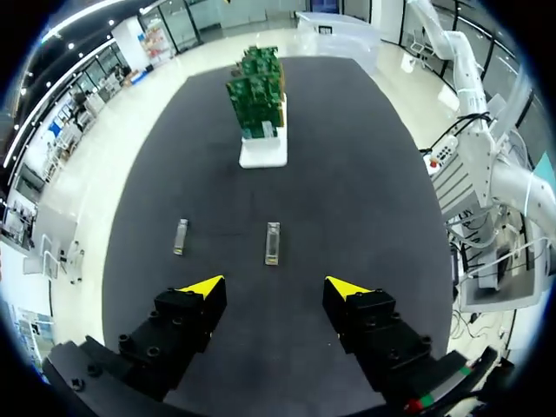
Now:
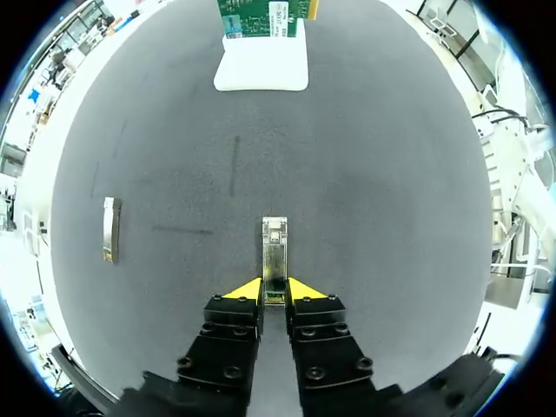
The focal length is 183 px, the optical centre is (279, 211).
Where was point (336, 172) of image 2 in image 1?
[300, 204]
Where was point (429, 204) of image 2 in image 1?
[361, 213]
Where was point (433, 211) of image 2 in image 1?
[365, 217]
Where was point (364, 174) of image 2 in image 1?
[315, 203]
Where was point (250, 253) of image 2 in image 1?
[261, 243]
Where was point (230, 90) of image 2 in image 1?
[248, 167]
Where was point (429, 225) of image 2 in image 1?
[362, 225]
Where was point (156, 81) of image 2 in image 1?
[203, 156]
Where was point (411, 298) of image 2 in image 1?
[356, 268]
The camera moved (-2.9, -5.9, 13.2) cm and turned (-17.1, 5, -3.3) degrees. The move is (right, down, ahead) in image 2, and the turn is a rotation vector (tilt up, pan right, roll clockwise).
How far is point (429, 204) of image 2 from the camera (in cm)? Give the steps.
Same point in image 1: (361, 213)
Lens distortion: too large to triangulate
Estimated depth ≈ 11.7 cm
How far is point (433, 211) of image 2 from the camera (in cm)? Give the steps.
Same point in image 1: (365, 217)
Lens distortion: too large to triangulate
Estimated depth ≈ 11.6 cm
